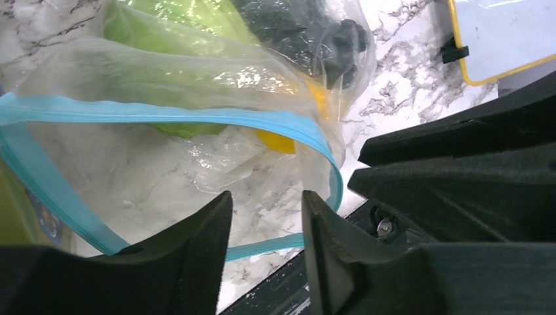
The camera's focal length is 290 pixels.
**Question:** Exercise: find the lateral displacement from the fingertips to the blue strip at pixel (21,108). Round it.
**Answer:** Left 0.08 meters

